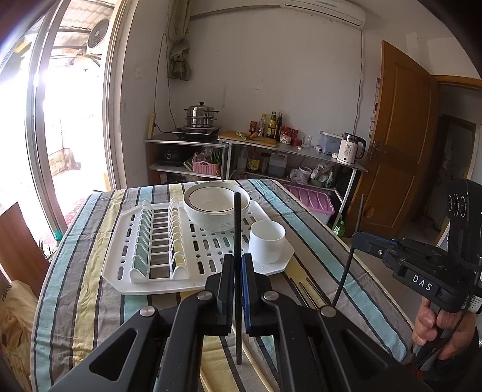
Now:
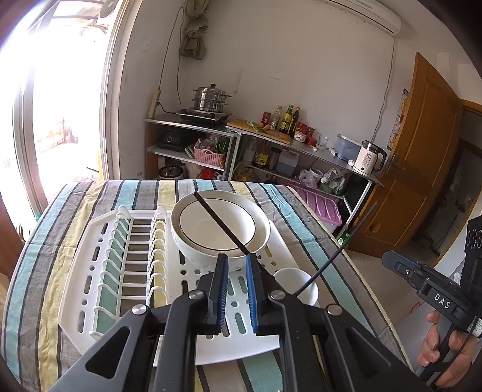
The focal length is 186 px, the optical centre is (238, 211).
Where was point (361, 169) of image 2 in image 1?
[344, 159]
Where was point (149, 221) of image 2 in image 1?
[166, 209]
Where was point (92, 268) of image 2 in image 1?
[127, 241]
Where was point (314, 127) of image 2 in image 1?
[298, 129]
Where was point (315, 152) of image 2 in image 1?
[300, 151]
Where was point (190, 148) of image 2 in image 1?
[188, 162]
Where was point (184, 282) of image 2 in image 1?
[195, 241]
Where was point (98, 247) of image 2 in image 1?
[130, 229]
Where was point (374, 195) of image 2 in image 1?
[362, 182]
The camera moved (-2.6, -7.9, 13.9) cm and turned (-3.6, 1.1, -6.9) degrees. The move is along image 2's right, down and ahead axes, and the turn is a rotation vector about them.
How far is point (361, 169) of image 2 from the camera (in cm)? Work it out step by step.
In image 1: (344, 159)
Lens distortion: too large to triangulate
Depth ≈ 106.2 cm
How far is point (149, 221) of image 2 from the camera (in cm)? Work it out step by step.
In image 1: (166, 209)
Lens distortion: too large to triangulate
Depth ≈ 34.0 cm
